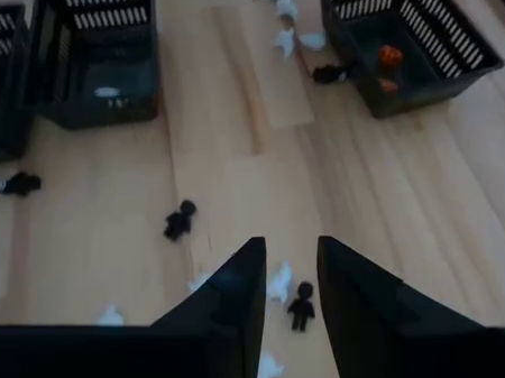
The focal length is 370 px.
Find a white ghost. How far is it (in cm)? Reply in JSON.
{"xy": [278, 285], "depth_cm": 27.1}
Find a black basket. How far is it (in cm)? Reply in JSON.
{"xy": [407, 18], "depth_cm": 38.7}
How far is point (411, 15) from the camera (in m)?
0.383
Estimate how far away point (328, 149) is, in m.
0.332
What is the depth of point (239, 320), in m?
0.061
